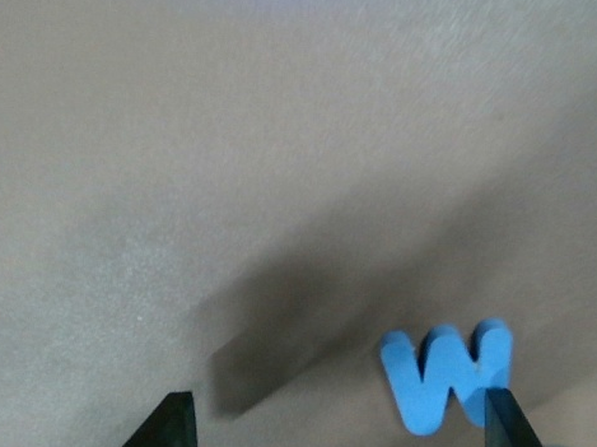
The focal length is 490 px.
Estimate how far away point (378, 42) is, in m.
0.14
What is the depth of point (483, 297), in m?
0.15
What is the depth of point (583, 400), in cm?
15.8
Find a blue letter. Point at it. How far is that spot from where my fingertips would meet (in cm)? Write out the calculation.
Where the fingertips would meet: pixel (340, 396), depth ~ 16.4 cm
Blue letter: pixel (423, 396), depth ~ 15.2 cm
Forward = object depth - fingertip depth = 15.2 - 16.4 = -1.2 cm
Right of the fingertips ~ 2.6 cm
Down from the fingertips ~ -0.4 cm
Distance = sqrt(forward**2 + right**2 + down**2) = sqrt((-1.2)**2 + 2.6**2 + (-0.4)**2) = 2.9 cm
